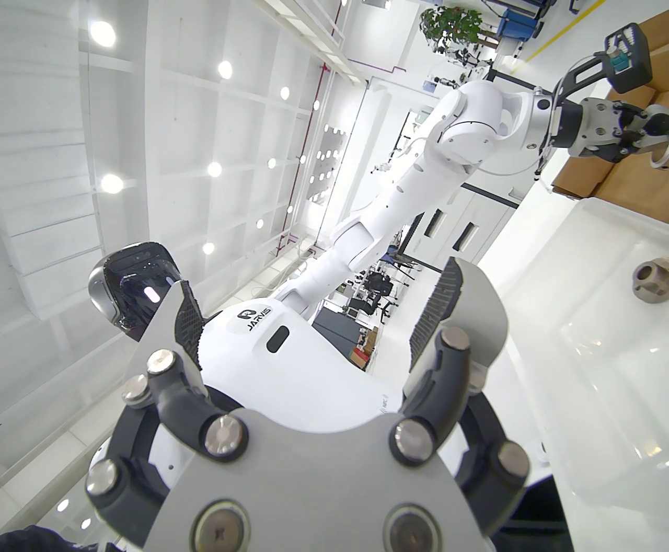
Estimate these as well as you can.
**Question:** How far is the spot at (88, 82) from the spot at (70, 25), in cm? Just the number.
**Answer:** 56.6

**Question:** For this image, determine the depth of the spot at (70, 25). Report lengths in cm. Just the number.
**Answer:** 228.1

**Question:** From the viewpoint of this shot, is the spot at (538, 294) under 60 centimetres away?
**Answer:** yes

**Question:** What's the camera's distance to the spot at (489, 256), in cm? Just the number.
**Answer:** 75.0

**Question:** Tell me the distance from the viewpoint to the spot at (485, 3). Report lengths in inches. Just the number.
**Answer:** 125.9

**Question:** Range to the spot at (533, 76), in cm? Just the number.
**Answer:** 302.2

